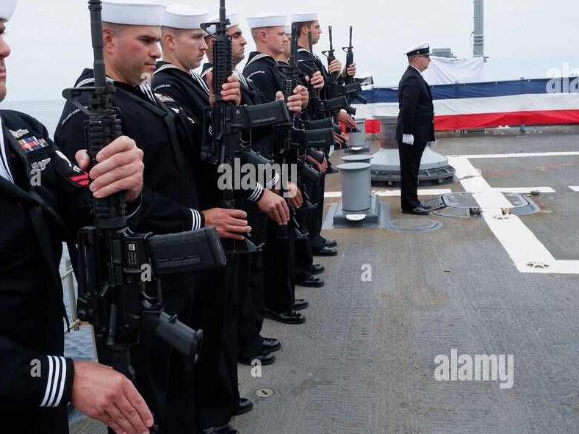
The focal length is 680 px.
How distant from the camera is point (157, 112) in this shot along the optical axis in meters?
3.09

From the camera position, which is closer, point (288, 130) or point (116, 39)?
point (116, 39)

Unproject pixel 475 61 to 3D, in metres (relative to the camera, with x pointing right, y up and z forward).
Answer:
(4.84, 4.06, 18.05)

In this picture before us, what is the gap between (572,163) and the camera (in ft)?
40.9

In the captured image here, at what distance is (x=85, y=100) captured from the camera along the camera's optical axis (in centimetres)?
295

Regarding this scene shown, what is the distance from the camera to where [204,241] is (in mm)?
2349

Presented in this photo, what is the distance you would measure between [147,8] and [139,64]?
26 centimetres

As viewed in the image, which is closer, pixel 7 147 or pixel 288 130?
pixel 7 147

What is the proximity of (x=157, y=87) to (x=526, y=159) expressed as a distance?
10767 millimetres

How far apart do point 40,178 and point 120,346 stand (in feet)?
1.93

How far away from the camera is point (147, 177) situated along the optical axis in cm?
306

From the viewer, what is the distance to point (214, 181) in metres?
3.92

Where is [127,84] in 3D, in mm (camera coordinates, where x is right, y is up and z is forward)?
(-745, 611, 3109)

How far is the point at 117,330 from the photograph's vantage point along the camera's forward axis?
6.80 ft

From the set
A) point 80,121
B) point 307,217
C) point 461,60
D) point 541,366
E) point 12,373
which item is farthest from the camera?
point 461,60

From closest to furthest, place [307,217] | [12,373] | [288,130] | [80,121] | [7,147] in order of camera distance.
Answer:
[12,373], [7,147], [80,121], [288,130], [307,217]

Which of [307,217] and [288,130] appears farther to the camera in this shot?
[307,217]

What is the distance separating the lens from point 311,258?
6.59 metres

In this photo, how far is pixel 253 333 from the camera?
4.78 m

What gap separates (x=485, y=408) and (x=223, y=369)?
4.97 feet

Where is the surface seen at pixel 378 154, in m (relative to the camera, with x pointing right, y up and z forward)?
(1.44, 1.02, 11.28)

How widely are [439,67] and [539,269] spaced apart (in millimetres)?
12194

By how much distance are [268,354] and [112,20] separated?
8.67 feet
